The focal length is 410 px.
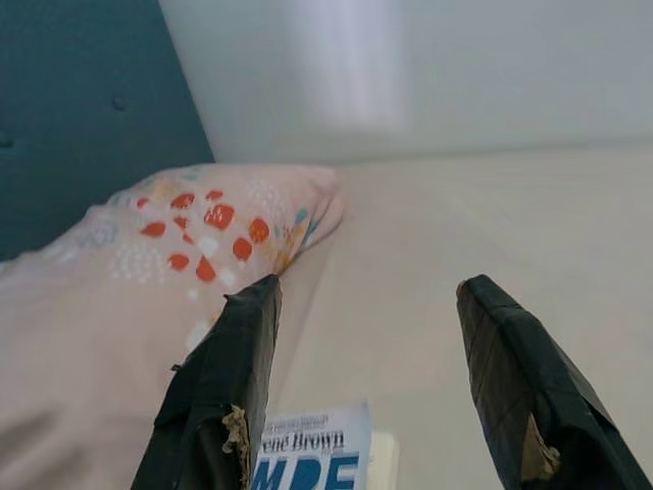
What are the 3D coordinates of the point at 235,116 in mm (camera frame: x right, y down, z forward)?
(-196, -266, 882)

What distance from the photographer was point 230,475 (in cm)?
6.7

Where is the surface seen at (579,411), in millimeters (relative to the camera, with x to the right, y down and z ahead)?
(38, 26, 62)

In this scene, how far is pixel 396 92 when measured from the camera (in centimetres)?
78.9

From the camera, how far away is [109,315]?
1.162 feet

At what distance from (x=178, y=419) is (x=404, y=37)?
80.5 cm

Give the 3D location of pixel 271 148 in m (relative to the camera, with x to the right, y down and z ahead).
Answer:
(-0.119, -0.201, 0.898)

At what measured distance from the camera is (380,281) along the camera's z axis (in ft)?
1.669

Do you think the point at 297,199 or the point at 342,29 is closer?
the point at 297,199

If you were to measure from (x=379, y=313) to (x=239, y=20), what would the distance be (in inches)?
25.53

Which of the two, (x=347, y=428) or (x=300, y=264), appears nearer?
(x=347, y=428)

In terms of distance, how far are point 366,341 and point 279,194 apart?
0.791 ft

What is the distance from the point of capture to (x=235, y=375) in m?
0.068

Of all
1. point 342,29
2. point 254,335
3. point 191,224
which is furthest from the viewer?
point 342,29

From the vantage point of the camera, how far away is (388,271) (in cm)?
52.3

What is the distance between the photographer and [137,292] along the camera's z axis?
38.0 centimetres

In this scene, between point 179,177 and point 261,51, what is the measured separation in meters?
0.380

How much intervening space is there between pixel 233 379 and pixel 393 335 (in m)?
0.374

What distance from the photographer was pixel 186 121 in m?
0.848

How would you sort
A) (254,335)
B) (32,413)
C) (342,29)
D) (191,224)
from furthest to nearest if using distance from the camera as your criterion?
(342,29), (191,224), (32,413), (254,335)

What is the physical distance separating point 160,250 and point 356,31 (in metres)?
0.566

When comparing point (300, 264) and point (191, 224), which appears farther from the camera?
point (300, 264)

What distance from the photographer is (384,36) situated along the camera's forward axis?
29.58 inches
